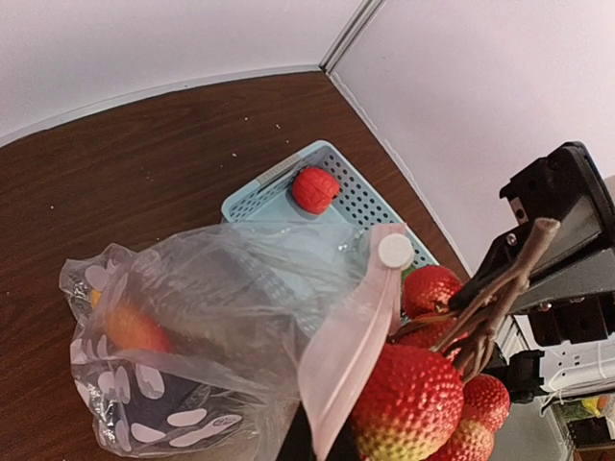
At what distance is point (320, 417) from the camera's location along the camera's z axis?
6.8 cm

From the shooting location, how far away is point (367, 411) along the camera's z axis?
77 mm

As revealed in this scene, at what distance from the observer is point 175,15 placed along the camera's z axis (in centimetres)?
36.2

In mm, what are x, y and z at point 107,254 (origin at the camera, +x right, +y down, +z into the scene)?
(-249, 18, 331)

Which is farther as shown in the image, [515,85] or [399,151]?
[399,151]

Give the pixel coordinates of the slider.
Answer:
(394, 251)

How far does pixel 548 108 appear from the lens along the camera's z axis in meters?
0.435

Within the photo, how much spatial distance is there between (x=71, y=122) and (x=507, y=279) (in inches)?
21.20

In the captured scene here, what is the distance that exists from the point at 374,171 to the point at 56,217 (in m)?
0.543

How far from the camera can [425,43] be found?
54.1 centimetres

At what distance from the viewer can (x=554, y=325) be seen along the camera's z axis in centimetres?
13.9

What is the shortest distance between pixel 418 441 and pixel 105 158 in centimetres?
47.0

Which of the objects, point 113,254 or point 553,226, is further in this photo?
point 113,254

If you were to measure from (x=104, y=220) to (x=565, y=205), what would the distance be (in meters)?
0.443

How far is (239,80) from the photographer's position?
0.550 metres

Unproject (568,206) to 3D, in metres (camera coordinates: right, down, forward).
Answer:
(0.109, -0.015, 0.110)

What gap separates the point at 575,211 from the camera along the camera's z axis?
0.106 metres

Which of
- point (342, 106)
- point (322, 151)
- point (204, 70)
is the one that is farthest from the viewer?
point (342, 106)
